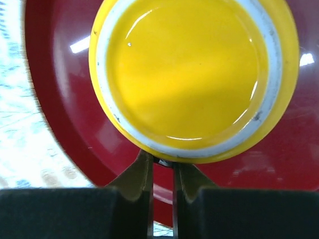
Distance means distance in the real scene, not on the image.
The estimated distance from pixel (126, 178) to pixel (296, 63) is 3 in.
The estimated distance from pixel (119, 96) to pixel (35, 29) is 6 in.
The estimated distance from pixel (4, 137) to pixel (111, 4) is 12 in.
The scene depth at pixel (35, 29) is 7 in.
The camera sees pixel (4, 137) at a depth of 12 in.
